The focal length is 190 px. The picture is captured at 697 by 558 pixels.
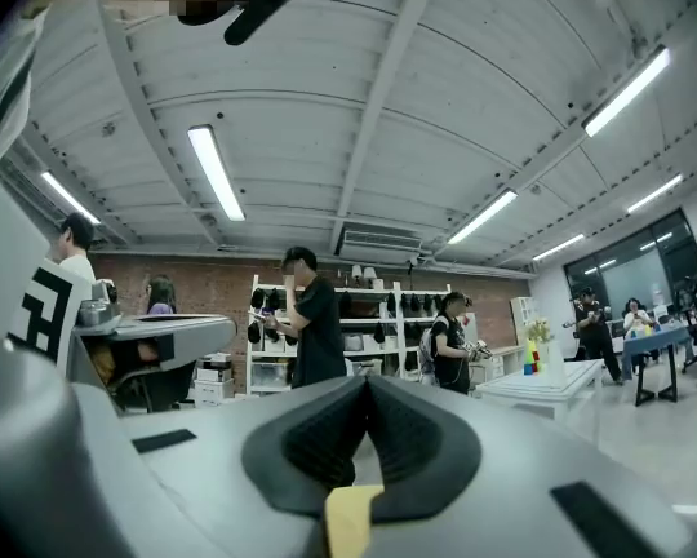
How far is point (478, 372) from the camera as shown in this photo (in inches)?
94.73

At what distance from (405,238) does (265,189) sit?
85.01 inches

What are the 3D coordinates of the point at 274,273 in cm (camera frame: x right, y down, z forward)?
(-126.2, -9.8, 324.0)

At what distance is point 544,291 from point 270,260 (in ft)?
21.504

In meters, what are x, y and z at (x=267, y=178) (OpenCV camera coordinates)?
(-0.963, -1.169, 2.092)

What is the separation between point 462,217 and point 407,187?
3.942 ft

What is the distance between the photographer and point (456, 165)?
6.000 feet

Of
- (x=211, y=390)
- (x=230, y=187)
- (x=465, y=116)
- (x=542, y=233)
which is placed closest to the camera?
(x=465, y=116)

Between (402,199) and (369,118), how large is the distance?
133.3 cm

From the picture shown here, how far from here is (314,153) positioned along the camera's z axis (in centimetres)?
179.0

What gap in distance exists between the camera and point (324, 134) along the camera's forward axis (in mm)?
1601

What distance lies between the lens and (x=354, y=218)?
2.602m

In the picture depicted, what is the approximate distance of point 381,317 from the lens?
2.751 m

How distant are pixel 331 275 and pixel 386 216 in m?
1.379

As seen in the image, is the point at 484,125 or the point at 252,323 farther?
the point at 252,323

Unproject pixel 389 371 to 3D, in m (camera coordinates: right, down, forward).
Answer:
(0.588, 1.378, 2.694)

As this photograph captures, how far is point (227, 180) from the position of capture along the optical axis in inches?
63.36

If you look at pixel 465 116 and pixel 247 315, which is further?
pixel 247 315

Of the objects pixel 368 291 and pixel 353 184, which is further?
pixel 368 291

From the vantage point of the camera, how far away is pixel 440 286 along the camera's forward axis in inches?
147.90

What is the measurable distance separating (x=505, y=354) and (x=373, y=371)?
2.823m

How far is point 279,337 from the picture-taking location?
7.699ft

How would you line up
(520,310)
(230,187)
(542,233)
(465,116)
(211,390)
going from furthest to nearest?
(520,310)
(542,233)
(211,390)
(230,187)
(465,116)
